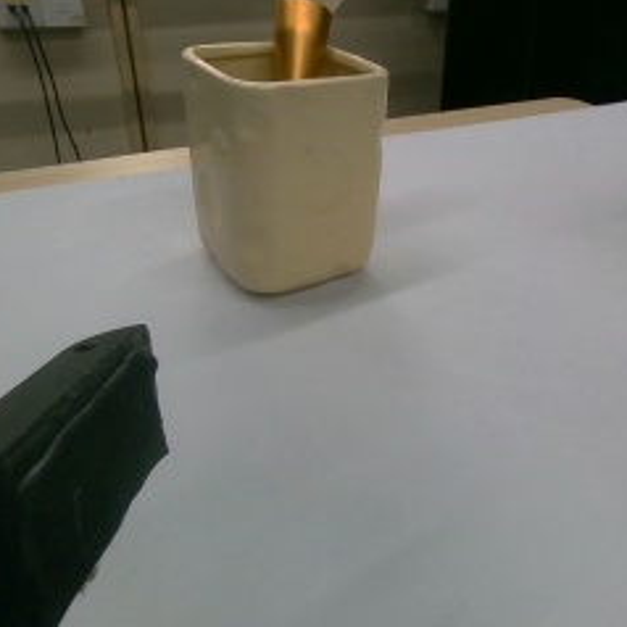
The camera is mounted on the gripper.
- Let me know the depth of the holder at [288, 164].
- 25.4 centimeters
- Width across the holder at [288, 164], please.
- 9.4 centimeters
